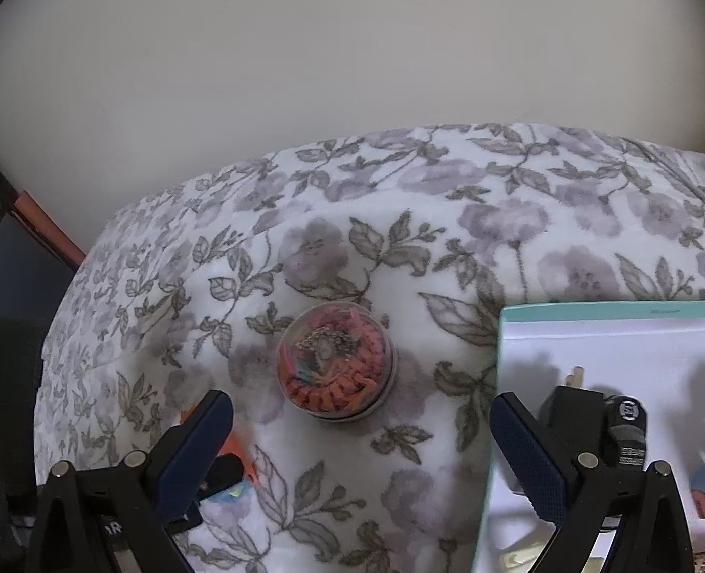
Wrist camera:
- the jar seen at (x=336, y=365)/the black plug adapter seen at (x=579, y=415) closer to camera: The black plug adapter
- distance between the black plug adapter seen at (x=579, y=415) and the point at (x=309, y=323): 16 centimetres
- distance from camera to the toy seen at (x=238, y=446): 19 centimetres
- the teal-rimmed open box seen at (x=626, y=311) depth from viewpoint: 12 centimetres
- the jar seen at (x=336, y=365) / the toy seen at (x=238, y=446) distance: 10 centimetres
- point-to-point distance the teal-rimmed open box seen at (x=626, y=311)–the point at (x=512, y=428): 12 centimetres
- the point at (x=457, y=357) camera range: 17 centimetres
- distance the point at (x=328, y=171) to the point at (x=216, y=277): 16 centimetres
